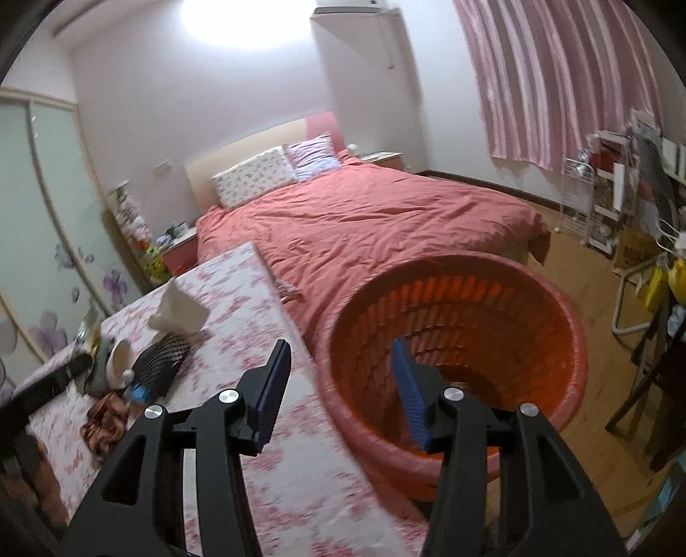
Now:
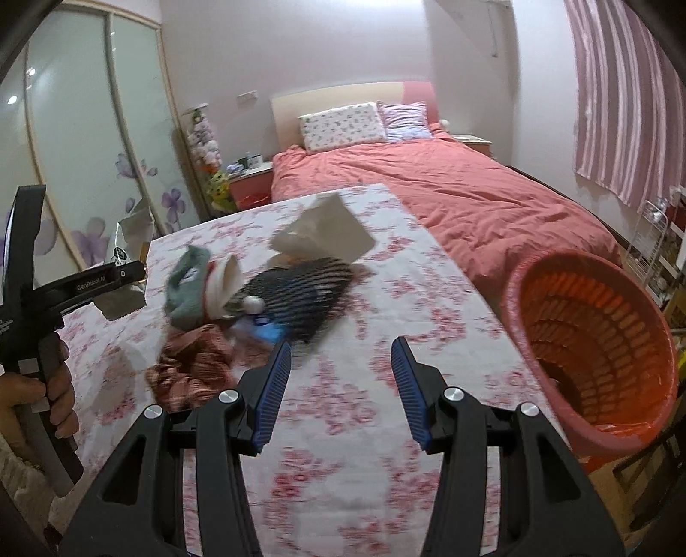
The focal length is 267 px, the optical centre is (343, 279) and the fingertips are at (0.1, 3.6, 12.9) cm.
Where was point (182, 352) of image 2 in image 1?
[98, 414]
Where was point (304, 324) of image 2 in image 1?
[159, 384]
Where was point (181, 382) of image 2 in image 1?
[96, 432]
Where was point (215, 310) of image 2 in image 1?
[113, 383]
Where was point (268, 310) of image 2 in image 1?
[139, 378]
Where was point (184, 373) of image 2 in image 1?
[98, 427]
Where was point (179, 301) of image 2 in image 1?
[93, 380]
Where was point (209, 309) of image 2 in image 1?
[109, 383]
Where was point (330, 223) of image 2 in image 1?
[176, 304]
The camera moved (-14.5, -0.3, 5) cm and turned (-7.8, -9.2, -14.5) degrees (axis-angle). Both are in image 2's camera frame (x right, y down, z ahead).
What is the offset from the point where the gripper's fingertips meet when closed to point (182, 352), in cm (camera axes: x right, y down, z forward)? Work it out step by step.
Match in image 1: (98, 414)
Lens distortion: too large to triangulate
Estimated depth ≈ 18.3 cm
Right of the camera ≈ -13.1 cm
Down from the camera ≈ 6.0 cm
From the fingertips = (right, down, depth) - fingertips = (-13.1, 6.0, 18.3) - (0.1, 3.6, 12.9) = (-13.2, 2.4, 5.4) cm
Would closing now pinch that exact spot? no
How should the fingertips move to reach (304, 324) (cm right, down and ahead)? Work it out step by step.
Match in image 1: (159, 384)
Lens distortion: too large to triangulate
Estimated depth ≈ 20.5 cm
Right of the camera = (x - centre x) × depth / focal length = (304 - 343) × 20.5 / 267 = -3.0 cm
Down from the camera = (y - centre y) × depth / focal length = (324 - 279) × 20.5 / 267 = 3.5 cm
From the fingertips = (right, down, depth) - fingertips = (-3.0, 3.5, 20.5) - (0.1, 3.6, 12.9) = (-3.1, -0.1, 7.6) cm
Would closing now pinch that exact spot? no
